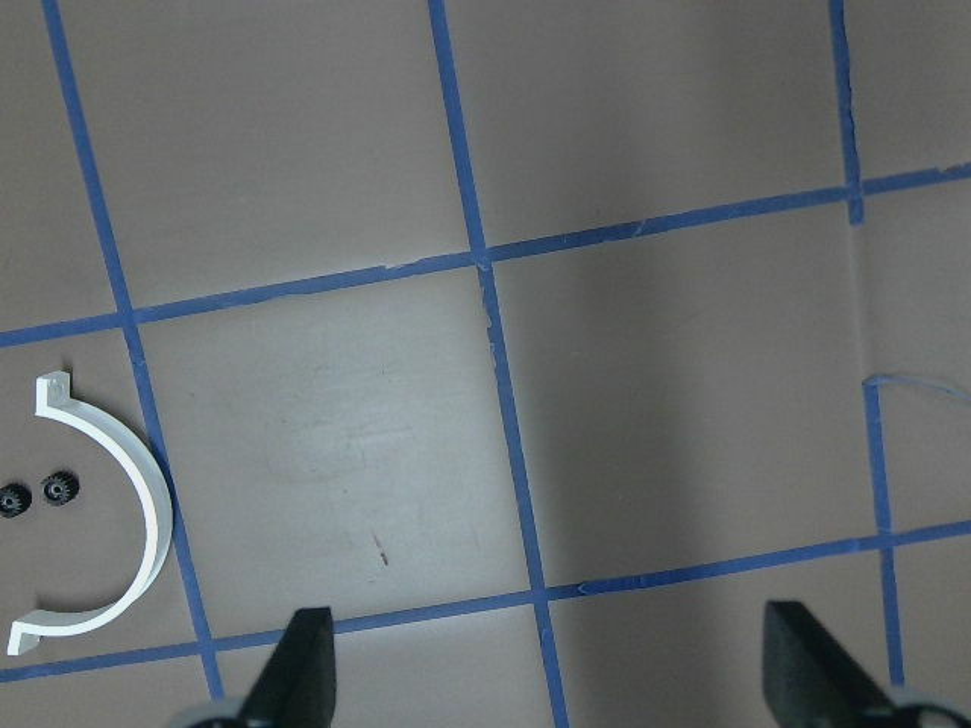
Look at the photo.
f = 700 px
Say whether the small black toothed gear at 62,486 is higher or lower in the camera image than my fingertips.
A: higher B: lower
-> A: higher
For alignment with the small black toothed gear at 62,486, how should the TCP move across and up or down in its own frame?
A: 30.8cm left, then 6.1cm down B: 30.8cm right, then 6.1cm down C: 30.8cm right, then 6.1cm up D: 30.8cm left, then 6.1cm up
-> A: 30.8cm left, then 6.1cm down
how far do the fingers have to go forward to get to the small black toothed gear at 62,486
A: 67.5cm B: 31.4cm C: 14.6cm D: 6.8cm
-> B: 31.4cm
